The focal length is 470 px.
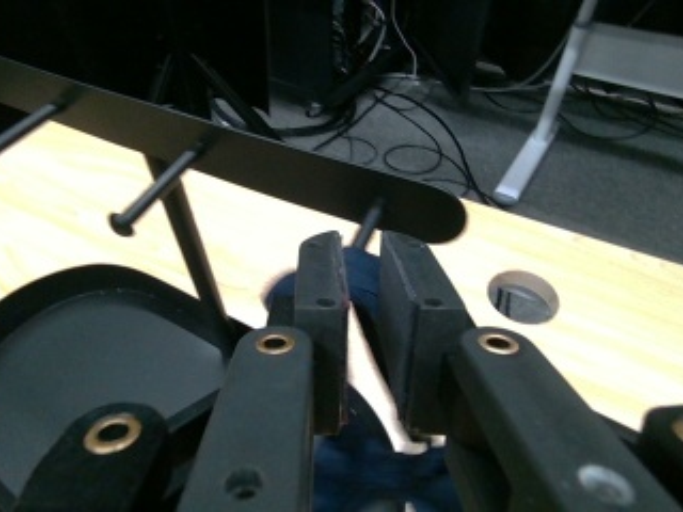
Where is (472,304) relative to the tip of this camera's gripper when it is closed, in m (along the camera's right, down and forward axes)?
(0.090, 0.028, 0.224)

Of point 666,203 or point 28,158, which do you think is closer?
point 28,158

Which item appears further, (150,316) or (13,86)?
(150,316)

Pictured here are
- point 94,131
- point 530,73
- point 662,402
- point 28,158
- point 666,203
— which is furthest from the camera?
point 530,73

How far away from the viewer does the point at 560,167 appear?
1494 mm

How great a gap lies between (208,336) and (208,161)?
0.595ft

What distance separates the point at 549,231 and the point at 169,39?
1289 millimetres

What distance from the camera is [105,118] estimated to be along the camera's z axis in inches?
6.66

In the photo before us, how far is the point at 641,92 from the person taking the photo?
1.700m

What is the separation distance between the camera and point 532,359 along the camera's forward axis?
0.217 feet

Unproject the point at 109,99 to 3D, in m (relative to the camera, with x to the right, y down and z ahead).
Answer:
(-0.082, -0.056, 0.160)

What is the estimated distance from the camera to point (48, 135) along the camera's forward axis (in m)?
0.497

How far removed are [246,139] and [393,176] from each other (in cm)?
4.9

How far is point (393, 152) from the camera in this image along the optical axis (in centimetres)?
156.3

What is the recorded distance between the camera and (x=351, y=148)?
5.195 feet

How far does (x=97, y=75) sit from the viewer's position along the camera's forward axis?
1183 millimetres

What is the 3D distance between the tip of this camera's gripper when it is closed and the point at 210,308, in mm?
172

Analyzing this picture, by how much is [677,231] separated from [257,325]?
1386mm

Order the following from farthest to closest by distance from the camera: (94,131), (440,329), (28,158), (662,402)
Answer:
(28,158), (662,402), (94,131), (440,329)

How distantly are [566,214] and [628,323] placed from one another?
3.699ft

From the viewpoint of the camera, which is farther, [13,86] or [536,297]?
[536,297]

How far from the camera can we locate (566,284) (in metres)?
0.348

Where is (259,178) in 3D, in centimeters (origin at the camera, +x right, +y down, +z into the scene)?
(-2.8, -2.6, 15.6)

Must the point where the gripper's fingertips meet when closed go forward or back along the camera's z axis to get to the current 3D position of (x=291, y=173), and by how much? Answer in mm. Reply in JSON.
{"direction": "forward", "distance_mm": 35}

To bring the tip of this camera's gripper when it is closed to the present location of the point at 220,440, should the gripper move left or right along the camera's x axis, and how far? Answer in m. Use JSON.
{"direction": "left", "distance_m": 0.017}

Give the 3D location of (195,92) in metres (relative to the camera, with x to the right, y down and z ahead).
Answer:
(-0.466, -0.520, 1.453)

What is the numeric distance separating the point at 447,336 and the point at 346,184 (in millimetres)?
74
